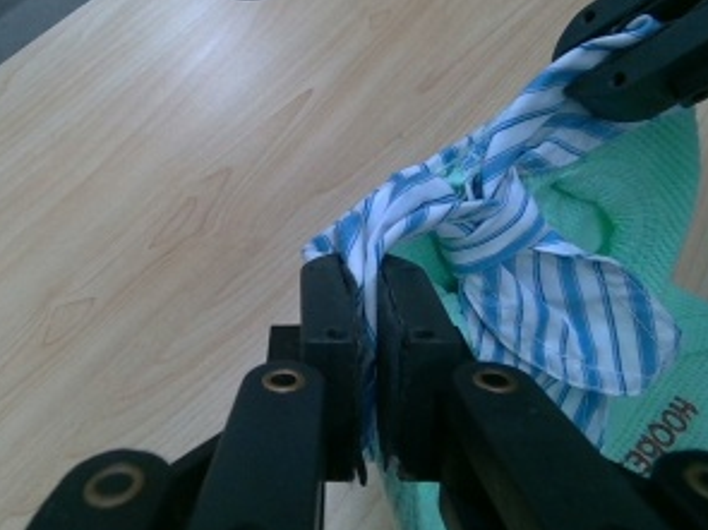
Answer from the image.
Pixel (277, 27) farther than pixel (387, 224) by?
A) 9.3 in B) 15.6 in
A
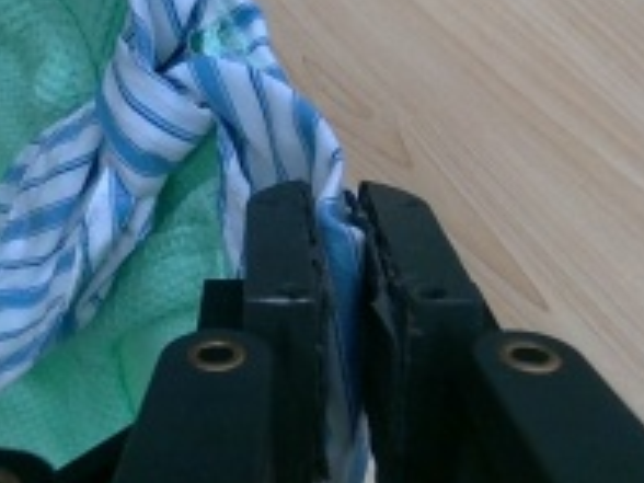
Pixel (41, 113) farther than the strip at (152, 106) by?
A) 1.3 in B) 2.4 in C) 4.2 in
A
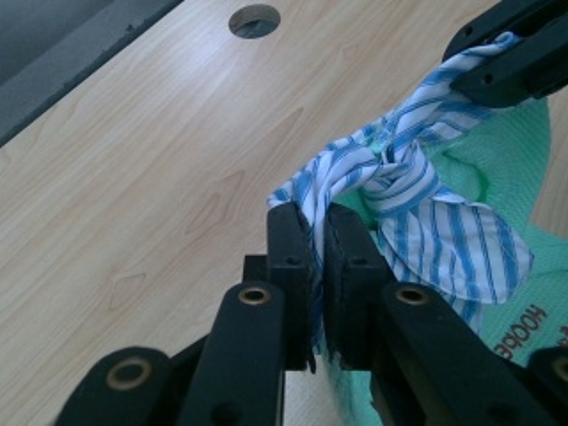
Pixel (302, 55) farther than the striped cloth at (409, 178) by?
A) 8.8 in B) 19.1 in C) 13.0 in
A
